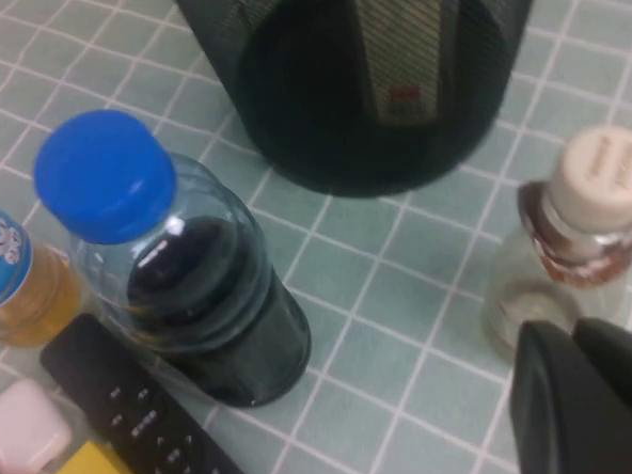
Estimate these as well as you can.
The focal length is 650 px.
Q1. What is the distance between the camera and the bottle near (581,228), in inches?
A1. Roughly 9.9 inches.

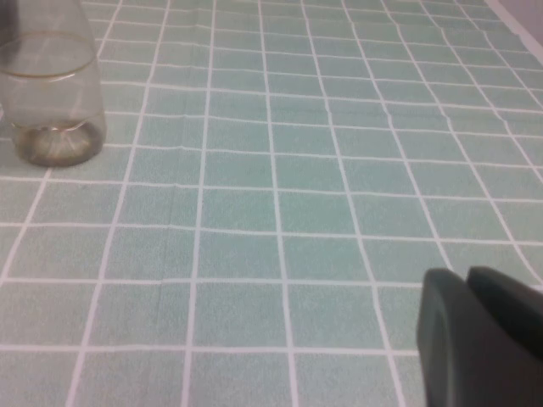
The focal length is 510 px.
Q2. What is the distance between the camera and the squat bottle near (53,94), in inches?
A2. Roughly 12.2 inches.

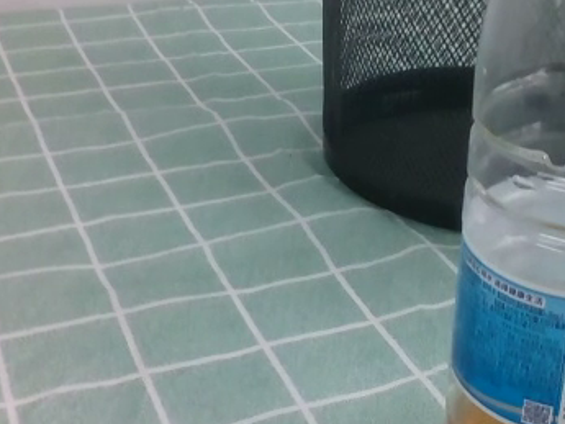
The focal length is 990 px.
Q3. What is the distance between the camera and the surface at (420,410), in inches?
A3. Roughly 13.7 inches.

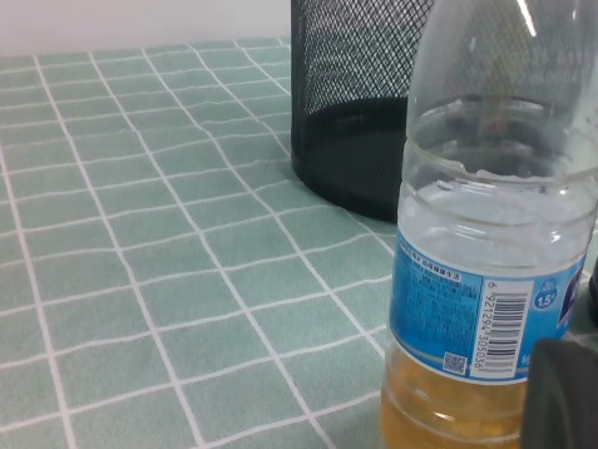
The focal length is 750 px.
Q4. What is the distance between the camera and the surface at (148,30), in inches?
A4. Roughly 28.0 inches.

